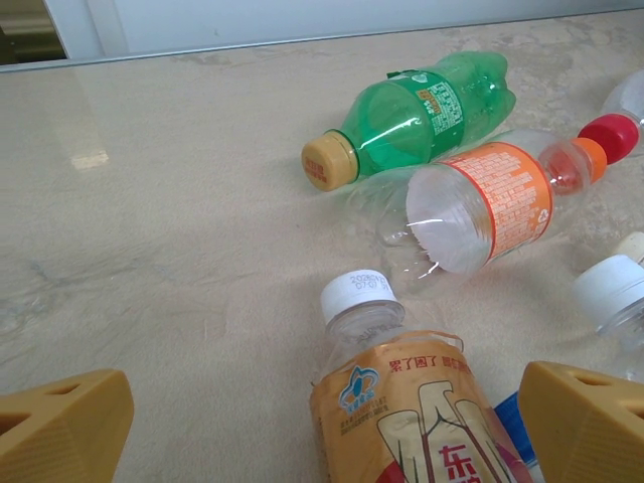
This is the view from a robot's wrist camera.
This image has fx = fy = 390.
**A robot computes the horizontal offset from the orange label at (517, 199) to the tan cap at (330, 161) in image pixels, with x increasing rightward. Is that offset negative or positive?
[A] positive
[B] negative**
[B]

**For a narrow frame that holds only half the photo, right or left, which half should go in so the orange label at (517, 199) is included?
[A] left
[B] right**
[B]

